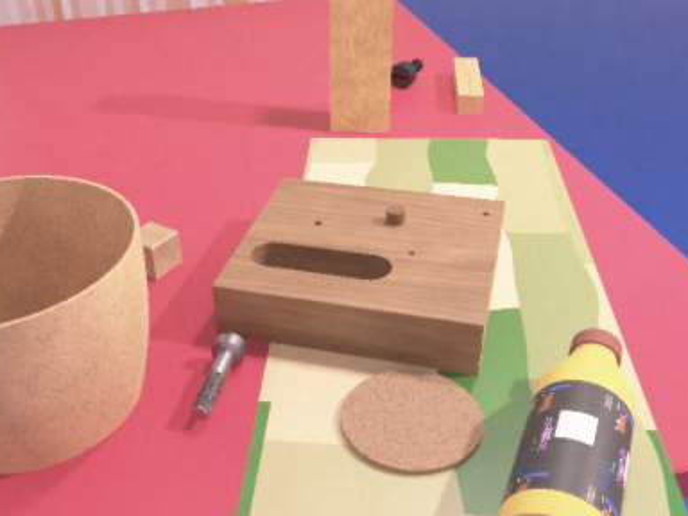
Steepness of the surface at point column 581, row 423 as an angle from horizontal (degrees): 1 deg
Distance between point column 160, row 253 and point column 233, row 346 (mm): 130 millimeters
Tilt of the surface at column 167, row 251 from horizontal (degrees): 89 deg
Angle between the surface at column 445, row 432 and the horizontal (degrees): 0 deg
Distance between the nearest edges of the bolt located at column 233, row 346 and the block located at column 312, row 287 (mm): 21 millimeters
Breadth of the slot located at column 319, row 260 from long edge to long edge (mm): 32 millimeters
